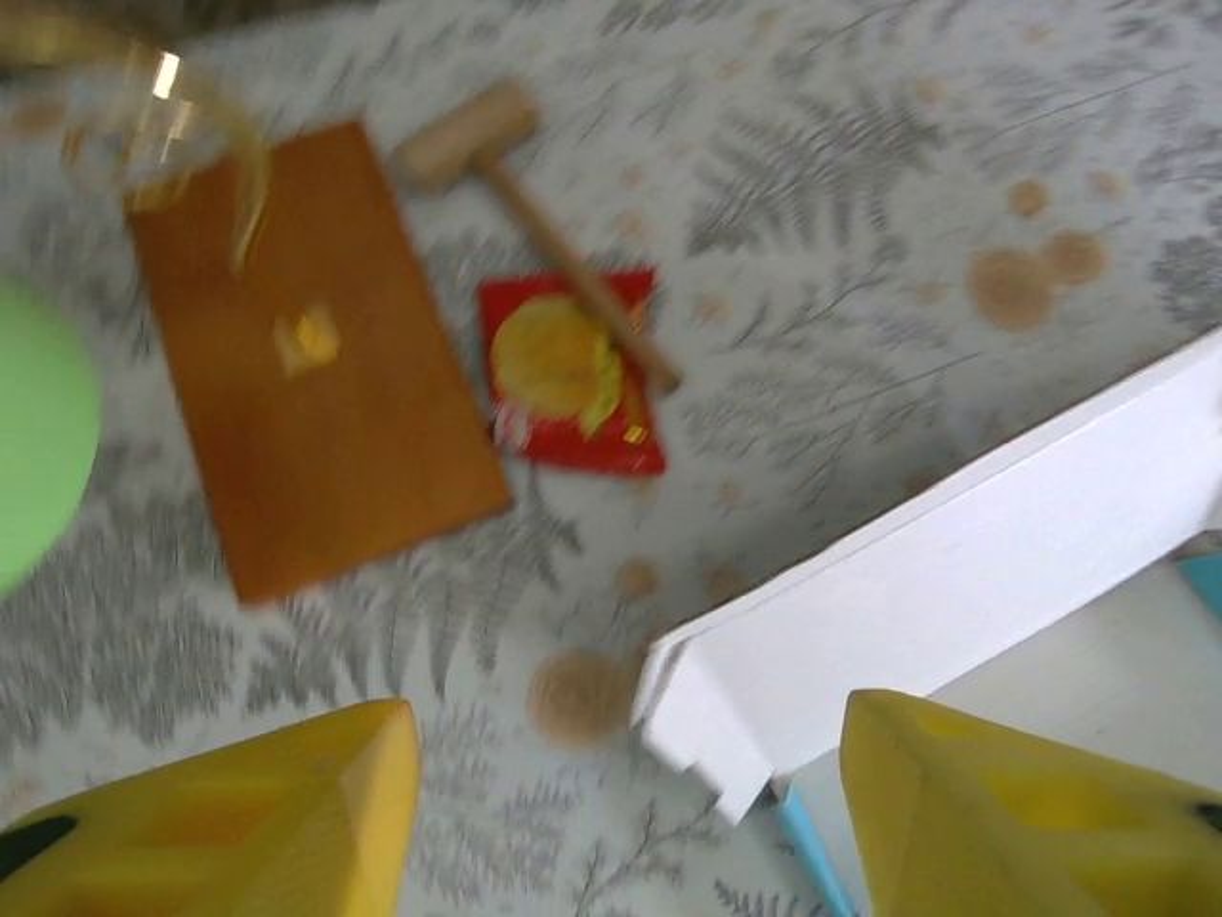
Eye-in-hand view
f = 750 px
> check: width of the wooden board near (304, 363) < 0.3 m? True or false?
True.
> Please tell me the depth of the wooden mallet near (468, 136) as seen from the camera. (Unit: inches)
Roughly 14.0 in.
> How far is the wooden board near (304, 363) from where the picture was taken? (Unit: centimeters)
Roughly 33.0 cm.
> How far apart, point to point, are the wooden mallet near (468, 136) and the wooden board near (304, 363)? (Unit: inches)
Roughly 5.3 in.
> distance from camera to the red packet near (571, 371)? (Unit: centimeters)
Roughly 32.9 cm.
